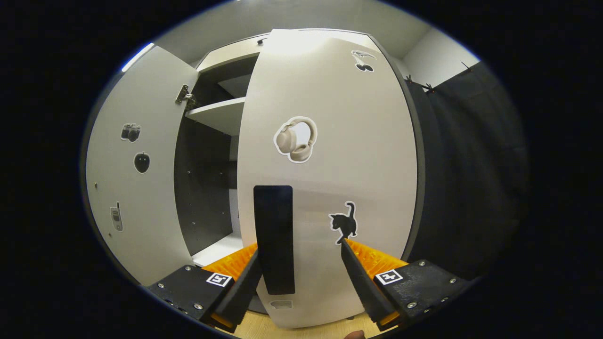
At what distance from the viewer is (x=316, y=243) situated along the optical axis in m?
0.161

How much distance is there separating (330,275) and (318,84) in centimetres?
29.5

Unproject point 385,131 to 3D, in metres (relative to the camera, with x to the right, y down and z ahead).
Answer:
(0.107, -0.061, 0.165)

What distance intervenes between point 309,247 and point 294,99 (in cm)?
20.7

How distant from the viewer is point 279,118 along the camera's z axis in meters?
0.164

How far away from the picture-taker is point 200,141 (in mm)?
406

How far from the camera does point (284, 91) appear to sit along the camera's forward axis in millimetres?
166

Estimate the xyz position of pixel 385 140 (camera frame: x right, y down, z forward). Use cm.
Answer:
(10.5, -4.8, 16.5)

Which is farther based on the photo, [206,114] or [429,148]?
[206,114]

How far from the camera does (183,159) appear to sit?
33.4cm

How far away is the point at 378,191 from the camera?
16.3 cm

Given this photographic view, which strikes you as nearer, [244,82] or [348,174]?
[348,174]

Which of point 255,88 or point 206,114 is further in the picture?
point 206,114

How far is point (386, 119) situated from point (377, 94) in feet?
0.148

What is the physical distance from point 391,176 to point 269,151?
15.2 centimetres

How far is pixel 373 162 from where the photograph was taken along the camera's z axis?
0.538 feet

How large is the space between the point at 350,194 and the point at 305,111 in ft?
0.398

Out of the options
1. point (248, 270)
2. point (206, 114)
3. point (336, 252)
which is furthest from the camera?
point (206, 114)

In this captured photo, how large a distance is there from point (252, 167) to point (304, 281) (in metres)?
0.189

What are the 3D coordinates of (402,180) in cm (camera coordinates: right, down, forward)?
(13.0, 1.0, 16.4)

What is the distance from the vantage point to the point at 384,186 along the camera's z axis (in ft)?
0.537

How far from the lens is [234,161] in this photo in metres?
0.600

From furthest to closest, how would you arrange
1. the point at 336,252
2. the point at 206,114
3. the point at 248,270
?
the point at 206,114 > the point at 336,252 > the point at 248,270
